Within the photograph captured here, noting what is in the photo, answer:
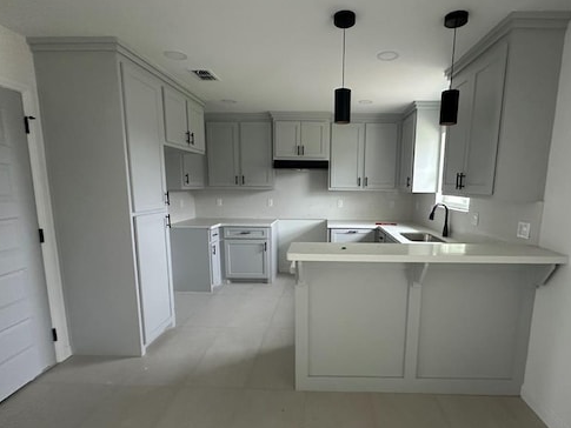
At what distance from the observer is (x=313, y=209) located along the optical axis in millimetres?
4739

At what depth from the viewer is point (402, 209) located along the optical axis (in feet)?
14.7

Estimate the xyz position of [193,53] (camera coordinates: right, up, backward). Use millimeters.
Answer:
(-677, 1222, -2452)

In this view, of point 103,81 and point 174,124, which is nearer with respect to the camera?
point 103,81

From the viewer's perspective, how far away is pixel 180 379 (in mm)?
2228

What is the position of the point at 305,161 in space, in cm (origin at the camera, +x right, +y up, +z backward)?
(33, 74, -431)

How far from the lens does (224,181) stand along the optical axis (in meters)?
4.60

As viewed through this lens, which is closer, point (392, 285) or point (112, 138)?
point (392, 285)

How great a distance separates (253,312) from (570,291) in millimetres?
2811

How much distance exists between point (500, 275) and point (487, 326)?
361 mm

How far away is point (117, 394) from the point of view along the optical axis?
2104mm

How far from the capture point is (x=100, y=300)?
8.32ft

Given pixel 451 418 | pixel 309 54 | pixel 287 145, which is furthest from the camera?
pixel 287 145

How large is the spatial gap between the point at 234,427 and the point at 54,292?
1.82 m

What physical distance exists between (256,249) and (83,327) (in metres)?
2.13

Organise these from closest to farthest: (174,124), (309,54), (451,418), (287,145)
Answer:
(451,418) < (309,54) < (174,124) < (287,145)

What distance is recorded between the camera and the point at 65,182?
2.47 meters

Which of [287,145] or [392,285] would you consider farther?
[287,145]

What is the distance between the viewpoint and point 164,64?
8.89 ft

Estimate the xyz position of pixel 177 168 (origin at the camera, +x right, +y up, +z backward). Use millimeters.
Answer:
(-1367, 569, -4082)

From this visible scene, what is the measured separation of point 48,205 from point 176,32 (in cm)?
161

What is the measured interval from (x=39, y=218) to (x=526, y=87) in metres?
3.43

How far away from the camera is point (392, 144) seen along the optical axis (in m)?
4.14
